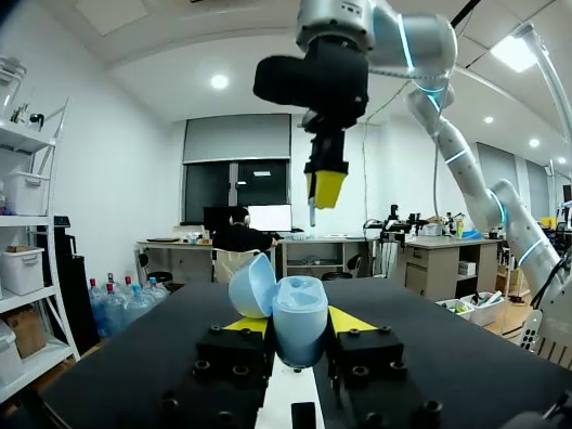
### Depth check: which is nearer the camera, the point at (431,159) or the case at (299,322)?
case at (299,322)

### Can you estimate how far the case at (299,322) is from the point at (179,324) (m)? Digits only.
0.4

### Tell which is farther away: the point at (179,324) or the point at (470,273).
point at (470,273)

